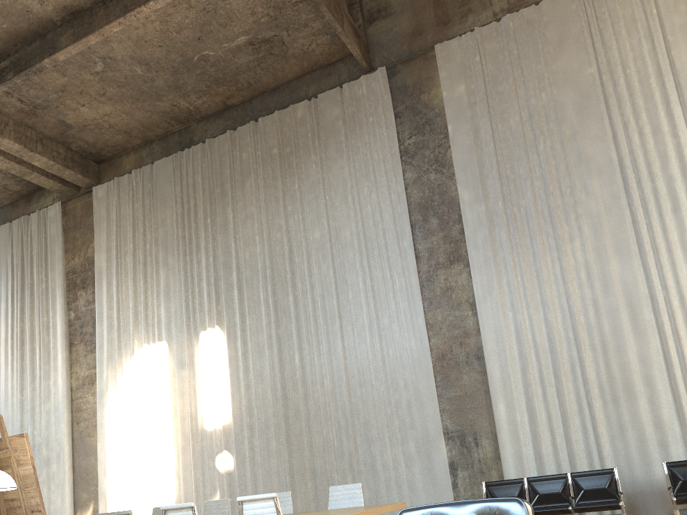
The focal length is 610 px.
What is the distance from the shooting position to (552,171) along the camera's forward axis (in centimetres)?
1027

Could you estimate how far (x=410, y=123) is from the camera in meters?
11.9

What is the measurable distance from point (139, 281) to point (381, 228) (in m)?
5.85

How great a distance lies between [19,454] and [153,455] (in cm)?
939

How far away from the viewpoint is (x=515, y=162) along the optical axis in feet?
34.8

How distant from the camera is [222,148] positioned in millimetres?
13590

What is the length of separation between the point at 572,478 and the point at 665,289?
10.3ft

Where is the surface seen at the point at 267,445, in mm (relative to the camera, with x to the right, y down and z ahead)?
(-1424, 3512, 11105)

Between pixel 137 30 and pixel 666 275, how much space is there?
32.3 ft

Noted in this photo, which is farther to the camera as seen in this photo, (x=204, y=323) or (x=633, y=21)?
(x=204, y=323)

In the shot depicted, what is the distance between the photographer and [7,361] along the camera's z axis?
1488 centimetres

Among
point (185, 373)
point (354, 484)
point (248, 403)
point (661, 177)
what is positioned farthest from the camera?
point (185, 373)

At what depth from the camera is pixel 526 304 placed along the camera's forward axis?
32.1 feet

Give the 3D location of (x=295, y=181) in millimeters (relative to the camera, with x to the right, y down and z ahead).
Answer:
(-956, -1492, 12492)

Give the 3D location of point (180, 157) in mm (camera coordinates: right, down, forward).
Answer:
(-3627, -2207, 14044)

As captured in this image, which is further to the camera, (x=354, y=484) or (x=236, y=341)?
(x=236, y=341)

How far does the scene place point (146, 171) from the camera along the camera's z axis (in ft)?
47.3

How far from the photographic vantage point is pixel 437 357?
10347 mm

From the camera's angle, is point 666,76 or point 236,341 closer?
point 666,76

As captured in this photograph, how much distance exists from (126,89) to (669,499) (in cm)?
1227

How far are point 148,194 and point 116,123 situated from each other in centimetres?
165

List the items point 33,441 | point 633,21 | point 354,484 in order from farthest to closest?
point 33,441, point 633,21, point 354,484

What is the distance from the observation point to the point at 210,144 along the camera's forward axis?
13.8m
